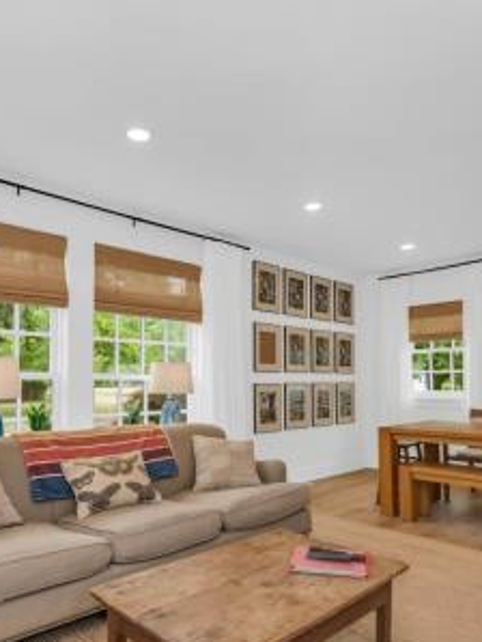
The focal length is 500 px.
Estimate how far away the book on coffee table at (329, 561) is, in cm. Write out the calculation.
Edge pixels: (290, 558), (367, 566)
True size ~ 32.7 cm
Size in pixels = sqrt((367 - 290)**2 + (566 - 558)**2) = 77 px
Depth = focal length * true size / size in pixels = 500 * 32.7 / 77 = 212.3 cm
